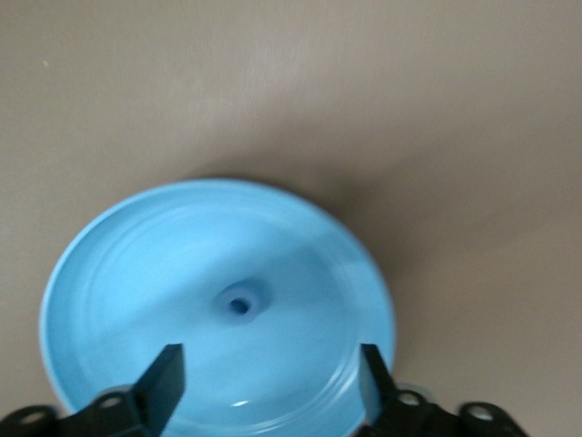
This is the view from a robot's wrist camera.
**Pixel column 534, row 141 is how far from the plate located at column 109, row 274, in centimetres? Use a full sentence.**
The segment joining the plate located at column 109, row 274 and pixel column 534, row 141 has a length of 25.5 centimetres.

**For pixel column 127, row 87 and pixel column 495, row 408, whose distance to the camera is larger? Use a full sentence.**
In terms of distance to the camera, between pixel column 127, row 87 and pixel column 495, row 408 the larger belongs to pixel column 127, row 87.

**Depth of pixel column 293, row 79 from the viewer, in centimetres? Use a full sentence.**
The estimated depth of pixel column 293, row 79 from the camera is 18.7 centimetres.

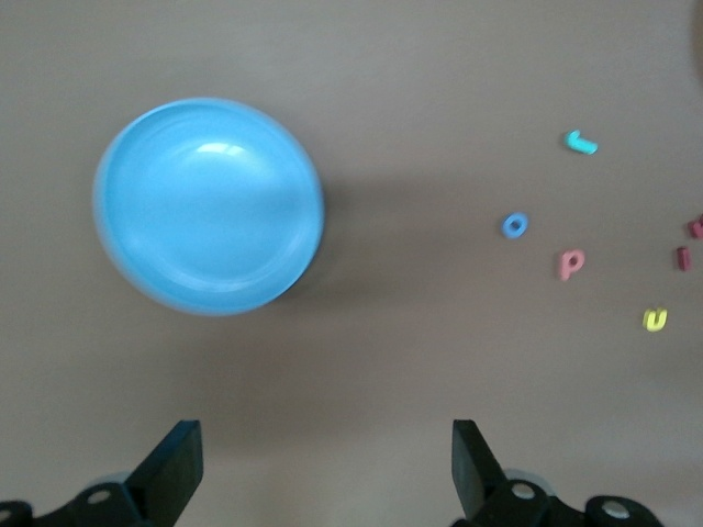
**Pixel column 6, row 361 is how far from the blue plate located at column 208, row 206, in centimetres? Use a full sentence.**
The segment joining the blue plate located at column 208, row 206 and pixel column 6, row 361 has a length of 27.1 centimetres.

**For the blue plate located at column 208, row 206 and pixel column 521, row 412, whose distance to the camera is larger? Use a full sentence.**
In terms of distance to the camera, between the blue plate located at column 208, row 206 and pixel column 521, row 412 the larger belongs to pixel column 521, row 412.

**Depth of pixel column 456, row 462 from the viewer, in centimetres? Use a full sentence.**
The estimated depth of pixel column 456, row 462 from the camera is 14.2 centimetres.

